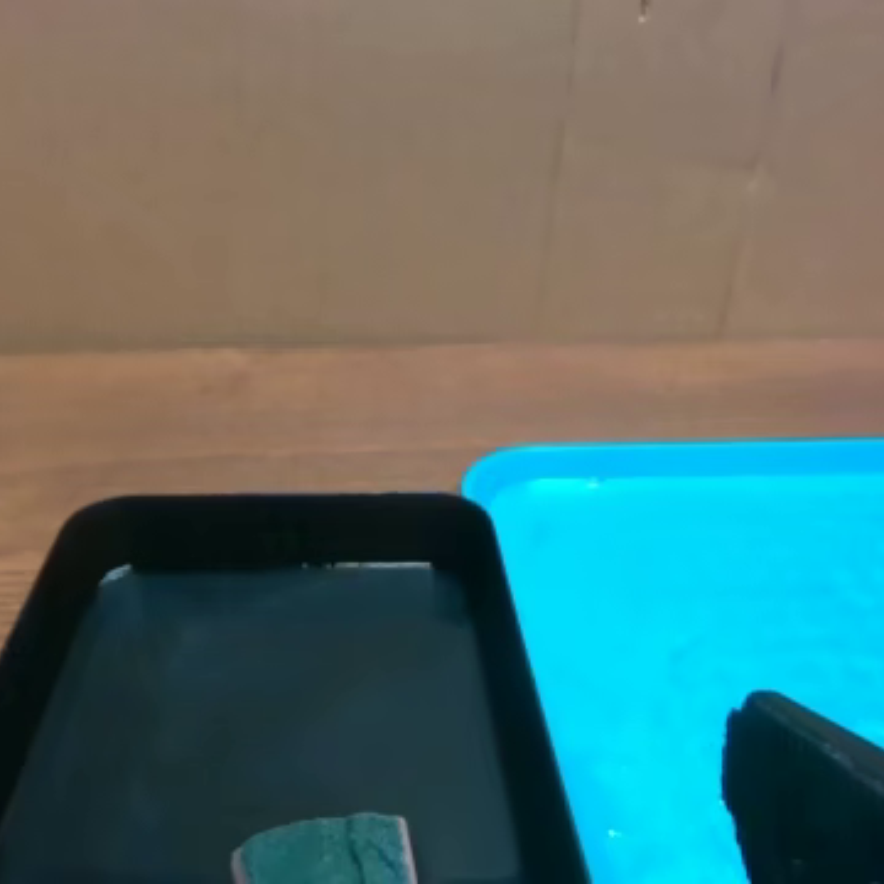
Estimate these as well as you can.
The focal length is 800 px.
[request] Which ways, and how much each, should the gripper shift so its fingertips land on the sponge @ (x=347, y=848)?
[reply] 0.2 centimetres to the right / 13.3 centimetres down / 8.3 centimetres forward
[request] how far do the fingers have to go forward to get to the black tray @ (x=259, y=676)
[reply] 17.3 centimetres
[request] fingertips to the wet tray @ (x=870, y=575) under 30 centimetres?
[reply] no
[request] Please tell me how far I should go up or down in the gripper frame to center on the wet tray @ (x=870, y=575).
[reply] 14.4 centimetres down
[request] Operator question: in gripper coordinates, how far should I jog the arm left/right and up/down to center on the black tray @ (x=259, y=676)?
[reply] 3.2 centimetres to the left / 15.0 centimetres down
